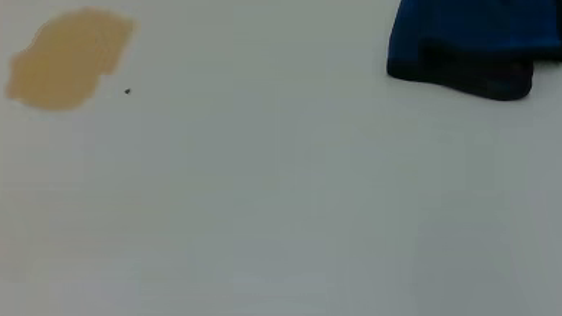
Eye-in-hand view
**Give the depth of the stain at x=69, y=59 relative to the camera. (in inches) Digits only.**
24.5

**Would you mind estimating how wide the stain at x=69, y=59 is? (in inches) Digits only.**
3.8

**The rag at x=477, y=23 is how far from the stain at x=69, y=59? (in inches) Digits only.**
11.3

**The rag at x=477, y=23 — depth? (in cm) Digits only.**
60.8

